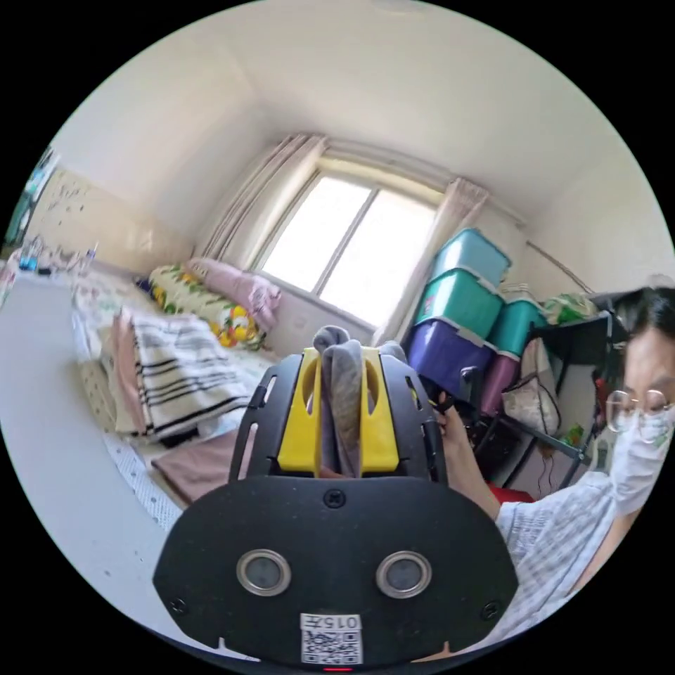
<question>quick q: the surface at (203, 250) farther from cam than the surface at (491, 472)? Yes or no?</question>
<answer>yes</answer>
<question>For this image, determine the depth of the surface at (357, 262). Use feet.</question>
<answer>5.7</answer>
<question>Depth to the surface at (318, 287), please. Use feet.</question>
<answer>5.8</answer>
